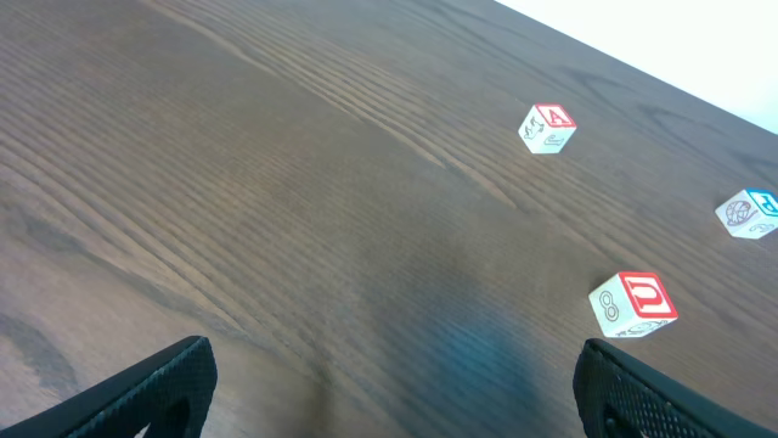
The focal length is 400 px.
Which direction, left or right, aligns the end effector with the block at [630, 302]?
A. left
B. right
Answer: B.
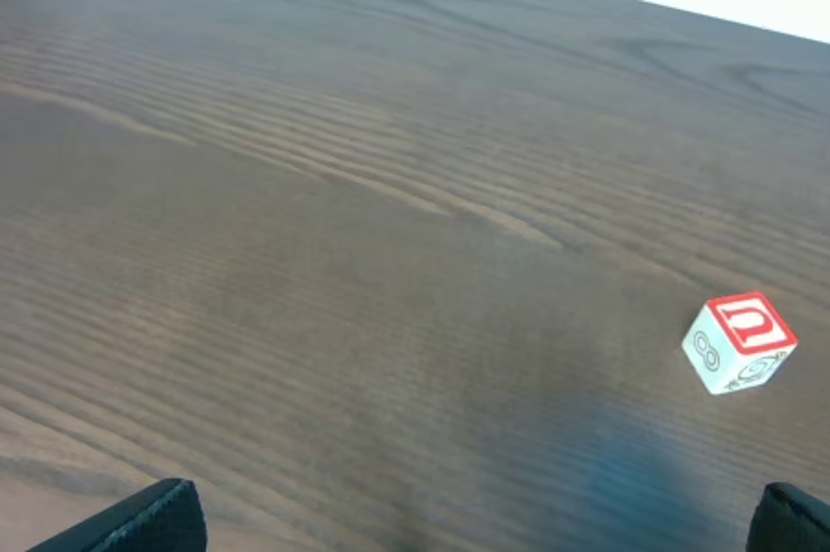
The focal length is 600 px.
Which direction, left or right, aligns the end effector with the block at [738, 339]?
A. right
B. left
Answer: A.
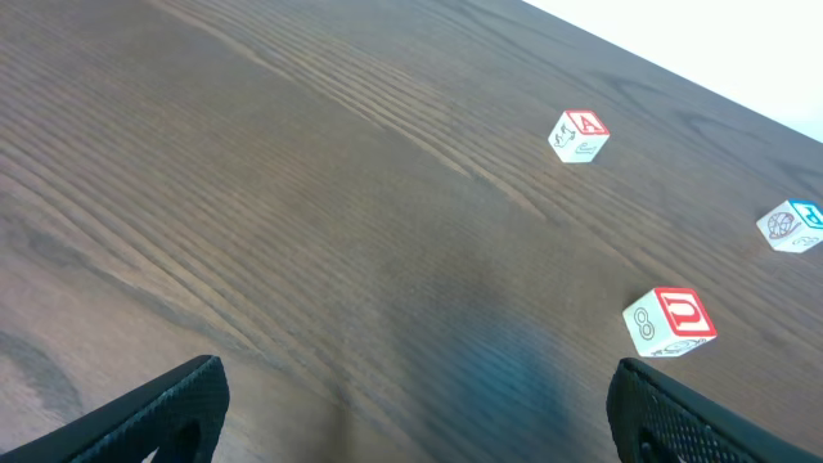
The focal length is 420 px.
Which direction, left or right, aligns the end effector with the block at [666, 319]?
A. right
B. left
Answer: A.
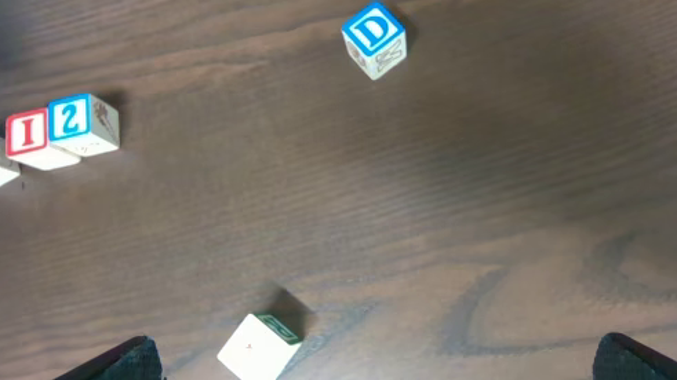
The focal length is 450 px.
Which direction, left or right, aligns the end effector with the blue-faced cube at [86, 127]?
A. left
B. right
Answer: A.
